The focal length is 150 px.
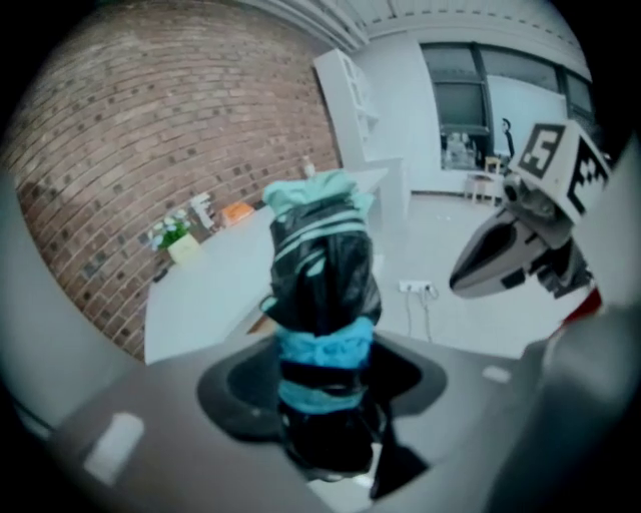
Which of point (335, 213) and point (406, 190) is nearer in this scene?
point (335, 213)

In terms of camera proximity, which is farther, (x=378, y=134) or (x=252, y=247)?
(x=378, y=134)

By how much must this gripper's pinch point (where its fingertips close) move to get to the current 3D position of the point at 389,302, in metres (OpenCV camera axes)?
(0.426, 0.241, 0.799)

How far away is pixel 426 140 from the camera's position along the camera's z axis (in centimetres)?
159.5

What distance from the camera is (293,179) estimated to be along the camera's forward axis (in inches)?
39.86

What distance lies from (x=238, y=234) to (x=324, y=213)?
487 millimetres

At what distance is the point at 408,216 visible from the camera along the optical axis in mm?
1677

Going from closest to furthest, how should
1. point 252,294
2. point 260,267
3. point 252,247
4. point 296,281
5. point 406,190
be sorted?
point 296,281, point 252,294, point 260,267, point 252,247, point 406,190

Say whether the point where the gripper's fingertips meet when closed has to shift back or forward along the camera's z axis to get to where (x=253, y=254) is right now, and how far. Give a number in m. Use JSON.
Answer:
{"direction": "forward", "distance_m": 0.222}

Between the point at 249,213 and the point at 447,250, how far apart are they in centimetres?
151.0

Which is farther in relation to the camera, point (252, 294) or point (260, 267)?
point (260, 267)

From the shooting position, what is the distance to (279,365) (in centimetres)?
9.3

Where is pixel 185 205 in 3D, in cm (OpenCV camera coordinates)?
(-59.9, -22.4, 51.1)

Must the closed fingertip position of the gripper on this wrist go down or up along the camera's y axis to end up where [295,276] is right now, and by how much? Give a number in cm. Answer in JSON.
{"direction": "up", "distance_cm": 4.2}

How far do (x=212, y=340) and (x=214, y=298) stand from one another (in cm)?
9.6

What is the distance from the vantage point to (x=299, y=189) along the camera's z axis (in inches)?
4.16

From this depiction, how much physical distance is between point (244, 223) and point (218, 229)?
0.142 metres

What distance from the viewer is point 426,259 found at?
1100 millimetres

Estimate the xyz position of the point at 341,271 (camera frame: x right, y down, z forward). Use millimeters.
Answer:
(12, 9, 95)

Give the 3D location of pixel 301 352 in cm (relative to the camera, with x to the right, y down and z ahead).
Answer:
(-1.3, 6.1, 8.7)

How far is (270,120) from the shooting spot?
75.1 centimetres

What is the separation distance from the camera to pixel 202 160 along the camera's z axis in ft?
1.724

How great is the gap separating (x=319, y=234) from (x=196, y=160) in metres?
0.822

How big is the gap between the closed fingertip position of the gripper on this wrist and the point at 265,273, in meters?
0.189

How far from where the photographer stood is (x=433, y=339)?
0.645 meters

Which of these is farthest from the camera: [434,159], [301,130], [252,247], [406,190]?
[434,159]

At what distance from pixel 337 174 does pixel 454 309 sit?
107.9cm
